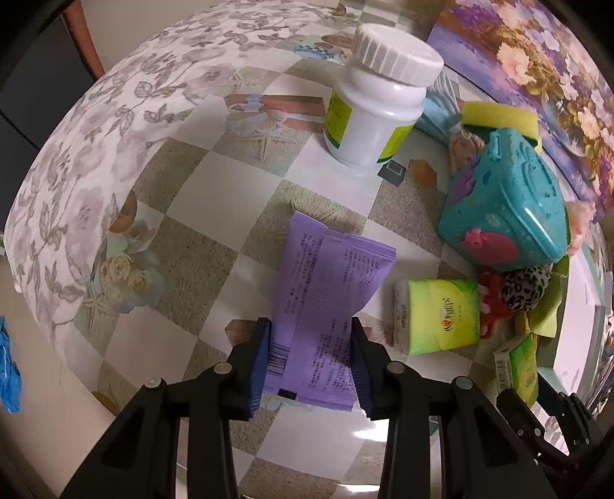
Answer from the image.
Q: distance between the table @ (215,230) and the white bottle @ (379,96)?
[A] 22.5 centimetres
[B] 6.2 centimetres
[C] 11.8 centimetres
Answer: [C] 11.8 centimetres
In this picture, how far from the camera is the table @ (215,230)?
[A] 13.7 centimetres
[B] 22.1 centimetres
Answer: [A] 13.7 centimetres
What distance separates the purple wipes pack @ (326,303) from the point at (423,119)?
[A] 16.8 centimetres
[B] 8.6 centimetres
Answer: [A] 16.8 centimetres
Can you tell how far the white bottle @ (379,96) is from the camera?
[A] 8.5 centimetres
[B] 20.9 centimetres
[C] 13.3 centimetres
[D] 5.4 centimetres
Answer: [A] 8.5 centimetres
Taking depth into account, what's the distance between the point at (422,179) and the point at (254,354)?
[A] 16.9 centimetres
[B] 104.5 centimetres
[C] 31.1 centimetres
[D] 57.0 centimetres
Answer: [A] 16.9 centimetres
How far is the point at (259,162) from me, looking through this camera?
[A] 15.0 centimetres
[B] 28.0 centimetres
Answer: [A] 15.0 centimetres
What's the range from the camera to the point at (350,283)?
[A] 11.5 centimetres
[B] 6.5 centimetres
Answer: [A] 11.5 centimetres
